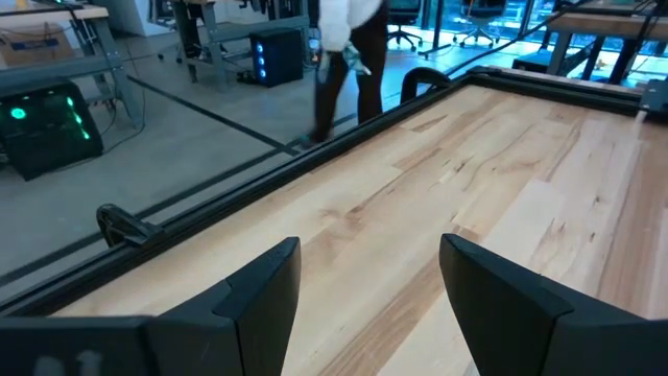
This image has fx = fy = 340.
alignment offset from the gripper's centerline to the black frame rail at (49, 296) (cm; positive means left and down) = (24.6, 11.8)
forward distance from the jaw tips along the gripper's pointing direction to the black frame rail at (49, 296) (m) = 0.130
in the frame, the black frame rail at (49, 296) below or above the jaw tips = below
